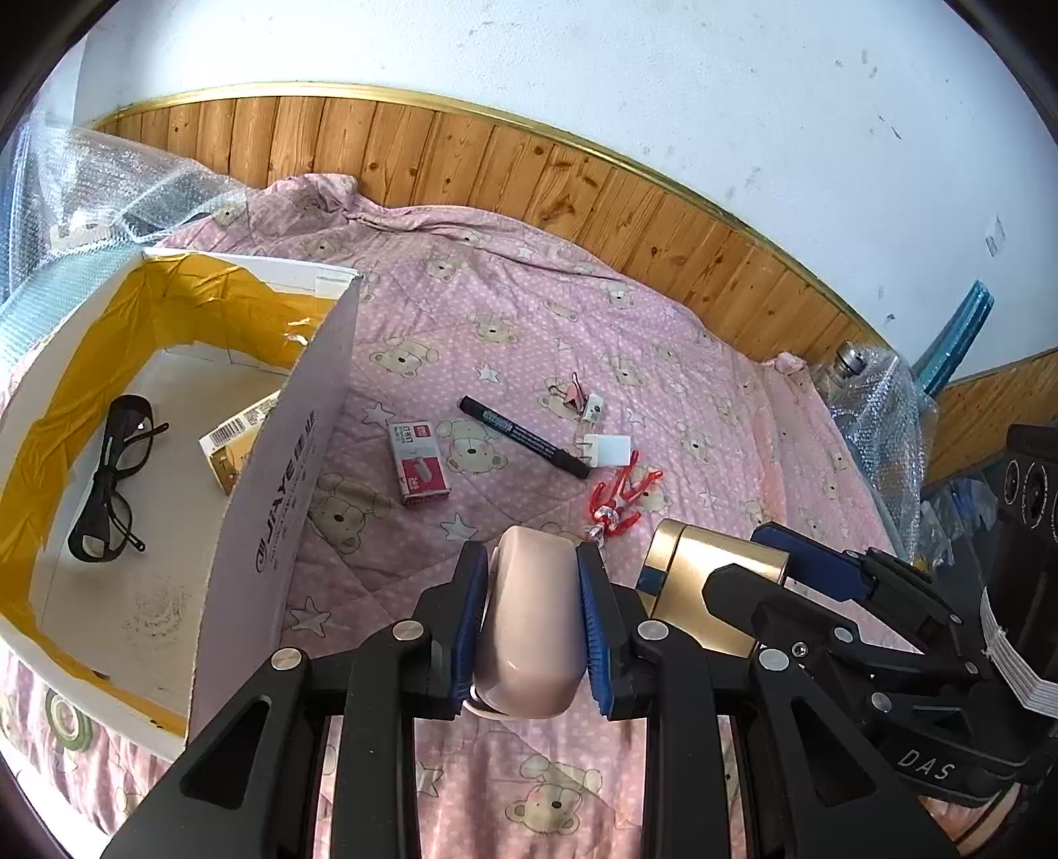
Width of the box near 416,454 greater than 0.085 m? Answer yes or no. no
